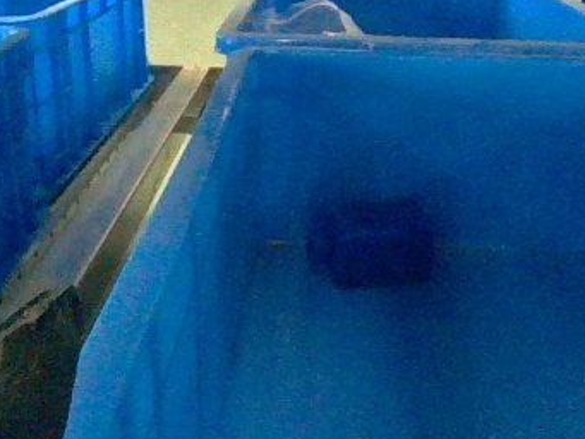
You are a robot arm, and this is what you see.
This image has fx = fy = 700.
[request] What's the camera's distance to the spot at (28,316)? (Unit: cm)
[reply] 8.9 cm or so.
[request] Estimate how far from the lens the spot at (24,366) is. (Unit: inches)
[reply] That's 3.2 in.
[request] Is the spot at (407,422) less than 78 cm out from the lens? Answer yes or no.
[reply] yes
